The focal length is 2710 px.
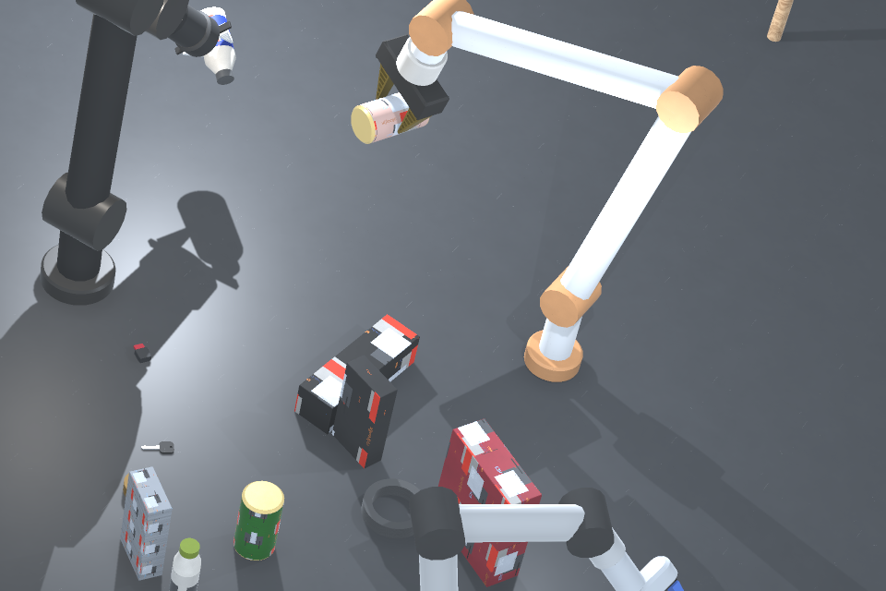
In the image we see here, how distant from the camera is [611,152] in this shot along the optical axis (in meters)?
5.055

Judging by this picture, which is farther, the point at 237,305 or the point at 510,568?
the point at 237,305

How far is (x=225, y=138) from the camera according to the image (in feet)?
16.089

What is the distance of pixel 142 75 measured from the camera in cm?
498.5

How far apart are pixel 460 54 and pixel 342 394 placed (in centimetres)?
104.1

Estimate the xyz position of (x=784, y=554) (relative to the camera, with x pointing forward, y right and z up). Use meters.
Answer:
(4.428, 0.557, -0.423)

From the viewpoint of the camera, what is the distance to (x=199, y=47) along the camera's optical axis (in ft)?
14.957

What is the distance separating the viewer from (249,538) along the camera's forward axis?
165.11 inches

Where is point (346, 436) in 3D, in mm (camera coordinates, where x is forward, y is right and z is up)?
(4410, -157, -229)

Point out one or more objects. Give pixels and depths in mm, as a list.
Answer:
- can (380, 118): 4477 mm
- box (364, 411): 4337 mm

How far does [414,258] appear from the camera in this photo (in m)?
4.769

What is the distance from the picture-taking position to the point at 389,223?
4819 mm

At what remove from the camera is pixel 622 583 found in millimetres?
3907

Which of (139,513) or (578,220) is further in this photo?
(578,220)

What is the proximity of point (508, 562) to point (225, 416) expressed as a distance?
0.540 meters

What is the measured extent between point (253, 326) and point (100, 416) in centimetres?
34.0

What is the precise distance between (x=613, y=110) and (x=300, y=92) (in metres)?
0.600

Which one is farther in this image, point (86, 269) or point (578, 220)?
point (578, 220)
